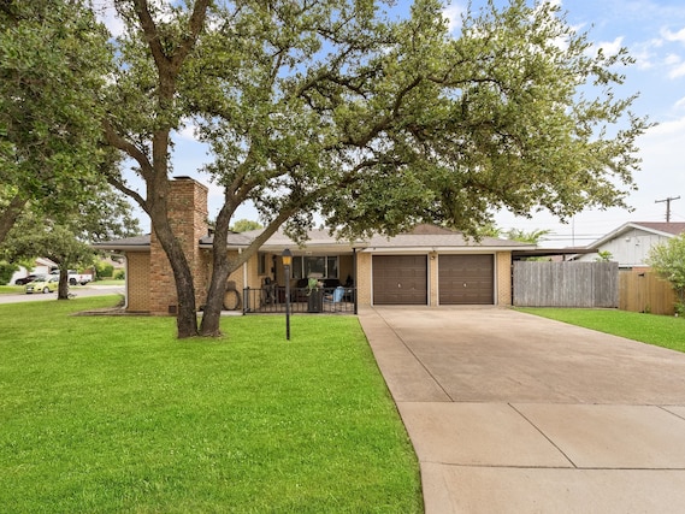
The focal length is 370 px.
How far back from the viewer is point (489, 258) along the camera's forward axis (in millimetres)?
15692

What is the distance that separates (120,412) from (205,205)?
10.9 meters

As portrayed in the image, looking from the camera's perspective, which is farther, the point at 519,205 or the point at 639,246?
the point at 639,246

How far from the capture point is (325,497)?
2.43m

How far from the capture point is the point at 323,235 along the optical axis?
55.0 feet

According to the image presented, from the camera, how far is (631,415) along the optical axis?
4.05 metres

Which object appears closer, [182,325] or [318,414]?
[318,414]

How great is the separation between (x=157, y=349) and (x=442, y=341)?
229 inches

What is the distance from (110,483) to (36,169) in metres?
3.70

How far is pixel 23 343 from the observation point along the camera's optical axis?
7.68 metres

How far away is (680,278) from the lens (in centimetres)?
1219

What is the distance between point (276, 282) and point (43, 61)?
1432cm

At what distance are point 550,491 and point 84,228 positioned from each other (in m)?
26.3

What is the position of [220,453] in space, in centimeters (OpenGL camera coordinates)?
(-100, -161, -300)

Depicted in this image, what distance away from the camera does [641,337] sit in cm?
862

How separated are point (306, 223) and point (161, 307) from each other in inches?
257

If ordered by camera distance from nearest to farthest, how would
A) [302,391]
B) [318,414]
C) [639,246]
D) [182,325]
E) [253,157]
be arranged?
[318,414] → [302,391] → [253,157] → [182,325] → [639,246]

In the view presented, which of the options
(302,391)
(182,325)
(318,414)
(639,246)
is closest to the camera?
(318,414)

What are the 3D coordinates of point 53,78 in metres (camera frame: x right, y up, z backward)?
(-3.46, 2.13, -4.30)

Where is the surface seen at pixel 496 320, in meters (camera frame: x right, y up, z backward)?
(4.58, -1.91, -11.30)

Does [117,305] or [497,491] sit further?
[117,305]

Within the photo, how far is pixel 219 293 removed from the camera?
837 centimetres

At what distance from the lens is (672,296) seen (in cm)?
1317
